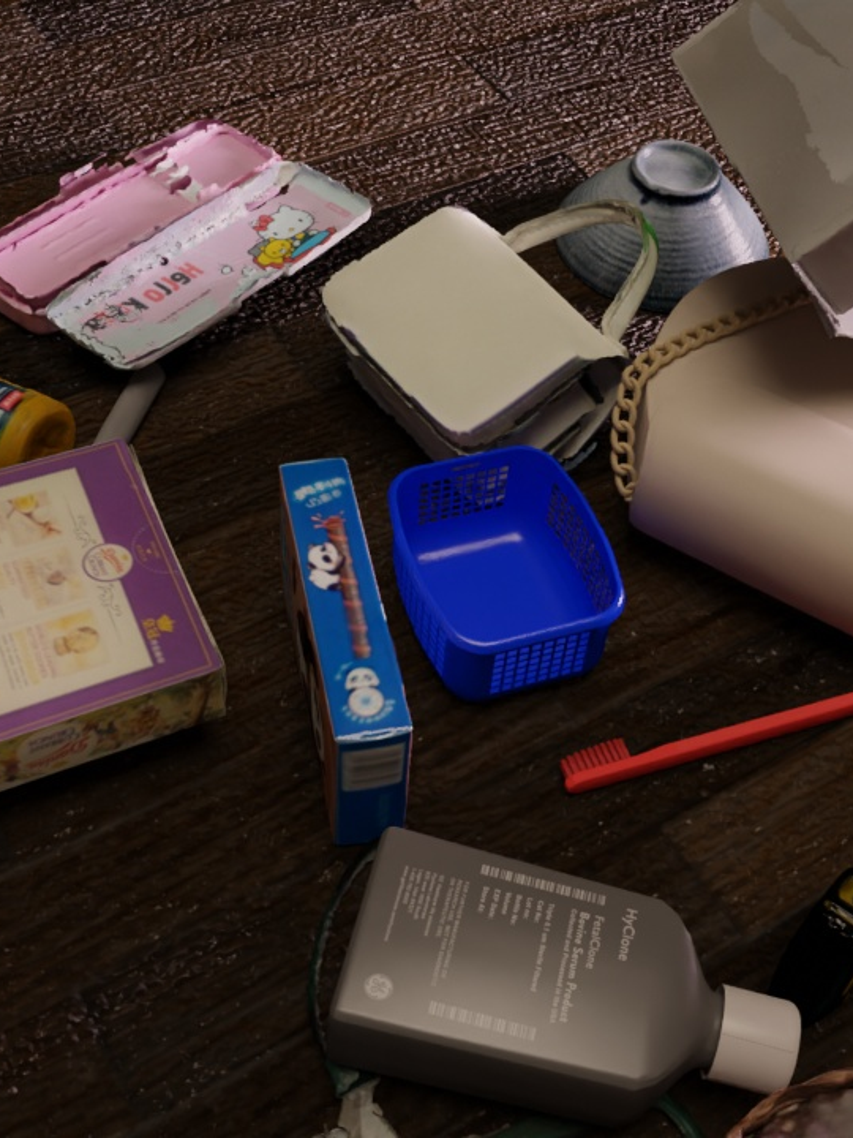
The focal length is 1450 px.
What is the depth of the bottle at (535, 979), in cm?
56.1
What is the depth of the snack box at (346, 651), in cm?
64.3
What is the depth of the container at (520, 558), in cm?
69.4
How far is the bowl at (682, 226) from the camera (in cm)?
89.0
